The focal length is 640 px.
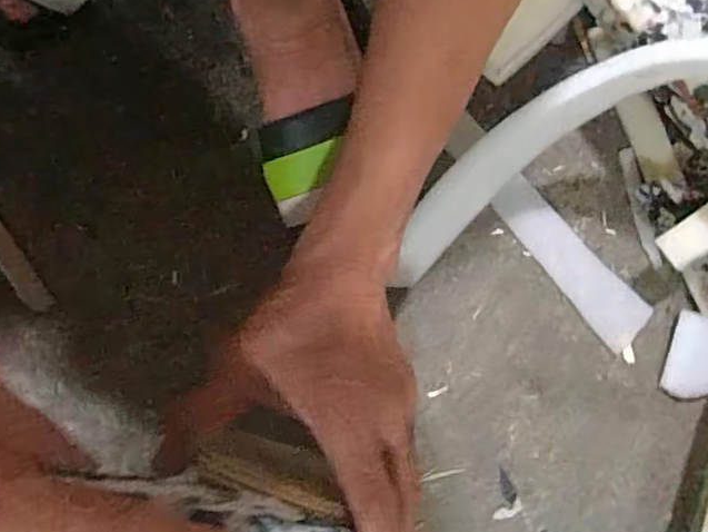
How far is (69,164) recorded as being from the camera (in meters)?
0.54

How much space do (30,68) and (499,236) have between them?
0.40 m

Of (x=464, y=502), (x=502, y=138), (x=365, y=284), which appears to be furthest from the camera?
(x=464, y=502)

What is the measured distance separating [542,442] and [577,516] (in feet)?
0.17

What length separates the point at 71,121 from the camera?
1.785 ft

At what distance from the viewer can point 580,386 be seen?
1.422ft

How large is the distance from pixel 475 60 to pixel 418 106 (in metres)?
0.04

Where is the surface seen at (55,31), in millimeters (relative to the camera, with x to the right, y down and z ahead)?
(-244, -194, 555)

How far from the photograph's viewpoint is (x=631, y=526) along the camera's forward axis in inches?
16.00

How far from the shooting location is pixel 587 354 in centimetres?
43.7

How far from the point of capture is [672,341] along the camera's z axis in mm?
427

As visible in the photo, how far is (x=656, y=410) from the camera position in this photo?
0.42m

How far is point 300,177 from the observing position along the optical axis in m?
0.44

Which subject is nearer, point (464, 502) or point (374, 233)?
point (374, 233)

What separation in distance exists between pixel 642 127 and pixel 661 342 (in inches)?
6.29

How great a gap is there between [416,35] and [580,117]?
0.14 metres

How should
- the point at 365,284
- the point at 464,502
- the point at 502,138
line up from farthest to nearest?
the point at 464,502, the point at 502,138, the point at 365,284

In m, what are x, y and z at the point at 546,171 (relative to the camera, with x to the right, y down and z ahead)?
(0.147, -0.071, 0.476)

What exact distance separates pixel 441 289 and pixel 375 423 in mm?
179

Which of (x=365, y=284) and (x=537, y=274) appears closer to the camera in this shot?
(x=365, y=284)

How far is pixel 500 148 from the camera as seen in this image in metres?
0.39

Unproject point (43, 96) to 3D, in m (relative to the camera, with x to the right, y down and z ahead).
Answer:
(-0.248, -0.138, 0.546)
